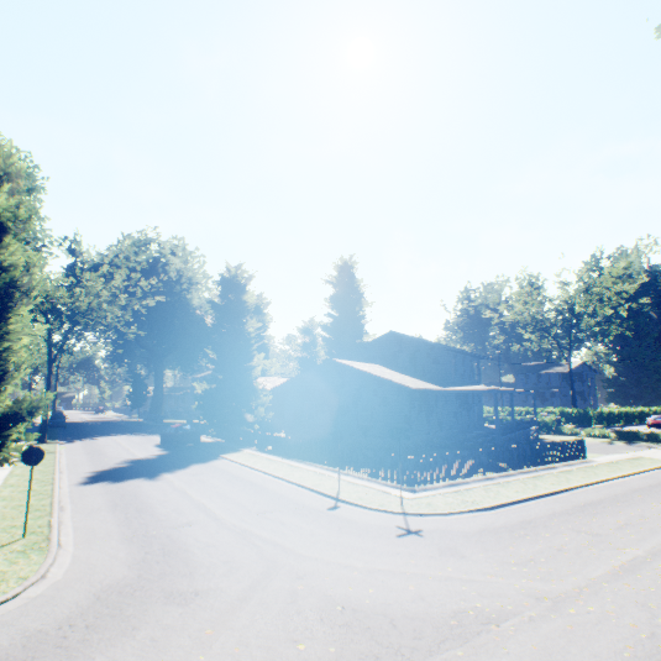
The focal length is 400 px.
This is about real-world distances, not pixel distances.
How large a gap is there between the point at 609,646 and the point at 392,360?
3248 centimetres

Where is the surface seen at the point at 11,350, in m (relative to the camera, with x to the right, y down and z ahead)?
(-14.45, 0.92, 17.27)

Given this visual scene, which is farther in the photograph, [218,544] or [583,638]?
[218,544]

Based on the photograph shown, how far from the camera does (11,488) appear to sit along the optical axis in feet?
50.9

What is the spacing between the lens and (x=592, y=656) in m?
5.95

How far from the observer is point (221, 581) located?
8035 mm

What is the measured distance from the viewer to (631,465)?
73.9 feet

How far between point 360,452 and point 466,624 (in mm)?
12784

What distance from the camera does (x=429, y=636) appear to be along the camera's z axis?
6329 millimetres

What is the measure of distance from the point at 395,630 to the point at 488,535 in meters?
5.66

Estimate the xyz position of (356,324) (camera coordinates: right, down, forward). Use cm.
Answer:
(363, -81, 5722)

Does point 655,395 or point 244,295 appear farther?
point 655,395

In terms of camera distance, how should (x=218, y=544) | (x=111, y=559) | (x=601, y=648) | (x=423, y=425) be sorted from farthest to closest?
(x=423, y=425) > (x=218, y=544) > (x=111, y=559) > (x=601, y=648)

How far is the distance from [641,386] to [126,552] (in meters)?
97.3

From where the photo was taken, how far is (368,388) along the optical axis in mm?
28287

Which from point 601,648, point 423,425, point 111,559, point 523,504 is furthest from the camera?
point 423,425

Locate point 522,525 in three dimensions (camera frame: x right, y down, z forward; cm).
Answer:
(567, 582, 1202)

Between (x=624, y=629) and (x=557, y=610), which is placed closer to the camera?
(x=624, y=629)

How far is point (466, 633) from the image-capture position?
645cm

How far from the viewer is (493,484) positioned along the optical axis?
56.2ft

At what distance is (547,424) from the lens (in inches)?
1694

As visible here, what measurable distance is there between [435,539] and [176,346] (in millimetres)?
54073

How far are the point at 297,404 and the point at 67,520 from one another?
67.8 ft
